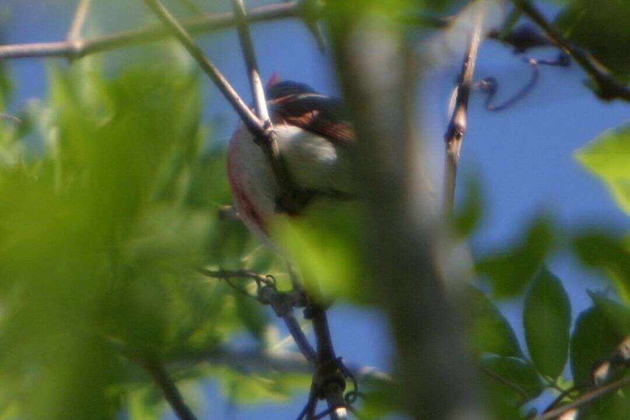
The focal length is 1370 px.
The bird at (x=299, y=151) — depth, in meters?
It's roughly 0.695 meters from the lens.
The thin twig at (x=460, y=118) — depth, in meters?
It's roughly 0.557 meters from the lens.
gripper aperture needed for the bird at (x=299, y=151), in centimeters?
I'd say 6.8 centimeters.
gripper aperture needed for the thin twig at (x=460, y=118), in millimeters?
6 millimeters or so.
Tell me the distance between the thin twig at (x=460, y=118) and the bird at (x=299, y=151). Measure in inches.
Best guess: 6.0 inches.
